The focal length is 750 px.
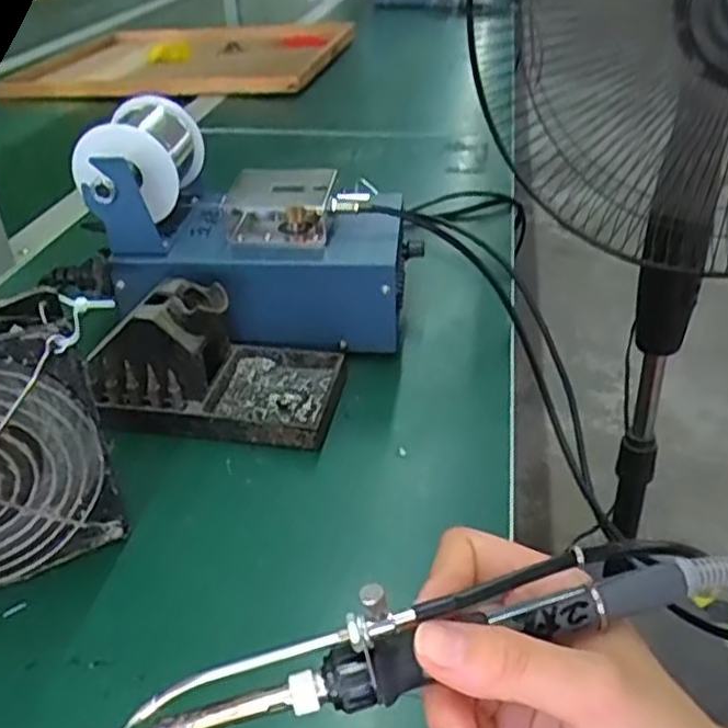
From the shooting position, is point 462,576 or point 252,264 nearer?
point 462,576

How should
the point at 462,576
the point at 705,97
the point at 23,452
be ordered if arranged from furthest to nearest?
the point at 705,97 → the point at 23,452 → the point at 462,576

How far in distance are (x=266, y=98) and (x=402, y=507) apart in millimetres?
844

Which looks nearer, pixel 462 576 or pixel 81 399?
pixel 462 576

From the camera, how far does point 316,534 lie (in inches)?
14.38

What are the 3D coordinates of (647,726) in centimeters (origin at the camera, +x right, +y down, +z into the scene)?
(8.1, 10.4, 21.4)

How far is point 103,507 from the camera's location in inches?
13.99

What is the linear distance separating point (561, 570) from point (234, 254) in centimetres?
30.6

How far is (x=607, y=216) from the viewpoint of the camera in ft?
2.05

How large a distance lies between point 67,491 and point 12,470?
0.087ft

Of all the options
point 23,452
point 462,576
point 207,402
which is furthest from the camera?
point 207,402

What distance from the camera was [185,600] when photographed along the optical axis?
1.081ft

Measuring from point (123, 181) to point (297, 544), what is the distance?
0.767ft

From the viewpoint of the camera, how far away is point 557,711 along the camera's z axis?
216mm

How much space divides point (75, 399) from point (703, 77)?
47.7 centimetres

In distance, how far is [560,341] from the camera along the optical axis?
183.1cm

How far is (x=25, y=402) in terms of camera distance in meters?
0.30

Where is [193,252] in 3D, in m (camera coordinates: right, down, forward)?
(-0.108, -0.071, 0.473)

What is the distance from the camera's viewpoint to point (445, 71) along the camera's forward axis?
1143 millimetres

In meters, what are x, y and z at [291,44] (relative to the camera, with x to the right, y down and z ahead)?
(-0.131, -0.572, 1.334)

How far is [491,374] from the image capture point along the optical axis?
0.47m

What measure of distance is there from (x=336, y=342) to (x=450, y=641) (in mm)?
279

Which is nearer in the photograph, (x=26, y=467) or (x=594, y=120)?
(x=26, y=467)
